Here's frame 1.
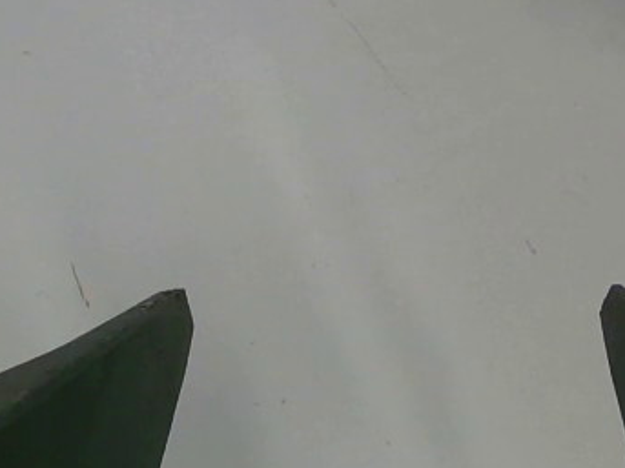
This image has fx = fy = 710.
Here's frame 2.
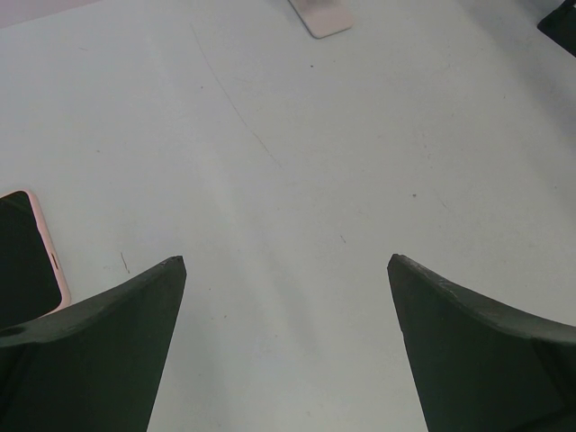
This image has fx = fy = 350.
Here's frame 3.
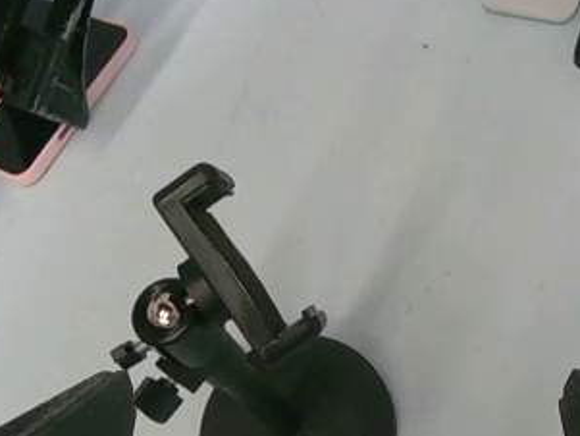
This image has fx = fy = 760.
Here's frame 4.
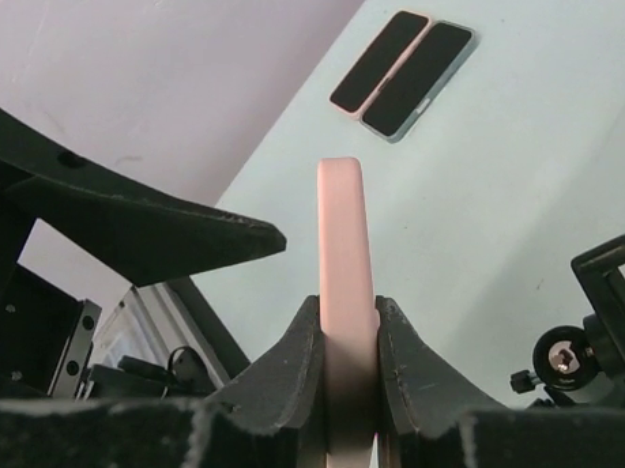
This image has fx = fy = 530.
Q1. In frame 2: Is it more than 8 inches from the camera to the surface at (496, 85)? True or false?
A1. true

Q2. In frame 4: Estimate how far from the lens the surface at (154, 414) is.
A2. 1.4 inches from the camera.

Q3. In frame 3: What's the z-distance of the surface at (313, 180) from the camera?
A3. Roughly 19.9 inches.

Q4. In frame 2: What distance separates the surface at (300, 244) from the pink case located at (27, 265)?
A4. Somewhere around 11.3 inches.

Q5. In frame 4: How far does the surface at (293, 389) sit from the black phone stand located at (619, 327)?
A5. That's roughly 6.0 inches.

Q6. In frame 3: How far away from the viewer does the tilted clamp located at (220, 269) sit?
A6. Maybe 10.6 inches.

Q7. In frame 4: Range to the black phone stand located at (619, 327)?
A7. Close to 7.3 inches.

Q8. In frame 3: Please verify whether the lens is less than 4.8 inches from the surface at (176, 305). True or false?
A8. false

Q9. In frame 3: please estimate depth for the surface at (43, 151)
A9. Close to 22.9 inches.

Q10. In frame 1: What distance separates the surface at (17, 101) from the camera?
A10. Approximately 16.7 inches.

